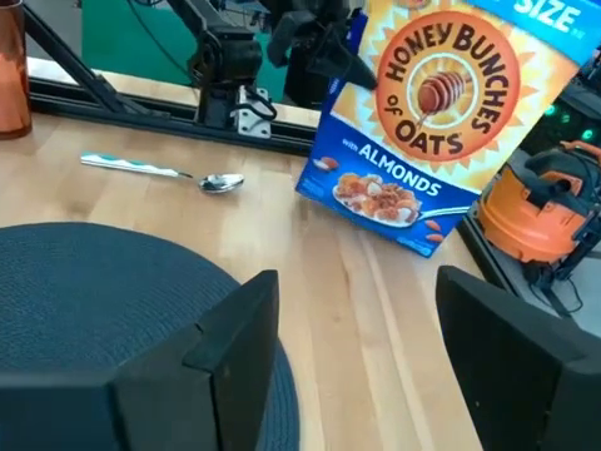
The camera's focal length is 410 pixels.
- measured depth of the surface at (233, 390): 6.8 centimetres.
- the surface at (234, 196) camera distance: 53.5 centimetres.
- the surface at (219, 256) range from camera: 44.4 centimetres.
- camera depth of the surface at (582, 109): 309.0 centimetres.
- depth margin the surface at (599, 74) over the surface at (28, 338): 292.5 centimetres.
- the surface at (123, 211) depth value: 46.4 centimetres.
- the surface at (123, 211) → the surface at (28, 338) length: 17.8 centimetres.
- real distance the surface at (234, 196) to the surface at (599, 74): 389.1 centimetres.
